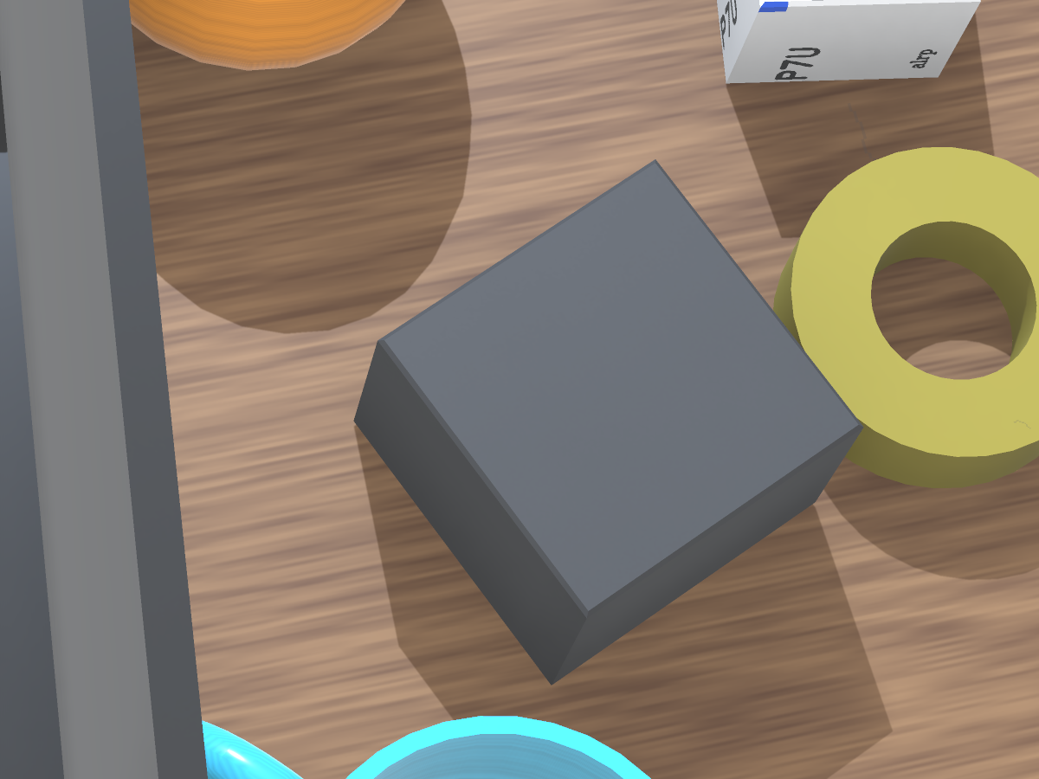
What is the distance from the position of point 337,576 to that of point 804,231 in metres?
0.110

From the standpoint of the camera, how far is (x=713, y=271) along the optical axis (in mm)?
770

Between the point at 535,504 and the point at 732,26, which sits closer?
the point at 535,504

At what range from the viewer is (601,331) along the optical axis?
0.763 m

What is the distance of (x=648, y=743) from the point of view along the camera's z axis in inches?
30.97

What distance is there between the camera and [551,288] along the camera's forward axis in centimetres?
76.5

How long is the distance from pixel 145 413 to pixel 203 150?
0.256 m

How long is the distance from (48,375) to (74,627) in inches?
1.88

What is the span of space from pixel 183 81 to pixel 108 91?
0.242 m

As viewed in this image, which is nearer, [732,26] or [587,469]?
[587,469]

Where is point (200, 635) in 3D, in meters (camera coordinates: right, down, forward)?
(-0.059, 0.045, 0.782)

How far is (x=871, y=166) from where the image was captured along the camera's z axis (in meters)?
0.811

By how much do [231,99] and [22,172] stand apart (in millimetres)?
71

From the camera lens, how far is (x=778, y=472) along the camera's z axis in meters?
0.759

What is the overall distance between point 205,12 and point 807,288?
124 mm

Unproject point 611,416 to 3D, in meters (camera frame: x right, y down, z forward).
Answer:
(0.016, 0.005, 0.758)

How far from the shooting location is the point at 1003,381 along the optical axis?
800mm

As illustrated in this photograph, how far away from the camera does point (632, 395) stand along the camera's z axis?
0.760 meters

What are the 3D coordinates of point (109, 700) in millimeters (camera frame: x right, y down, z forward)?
(-61, 46, 630)

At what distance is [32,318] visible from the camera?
29.98 inches

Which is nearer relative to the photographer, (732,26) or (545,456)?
(545,456)
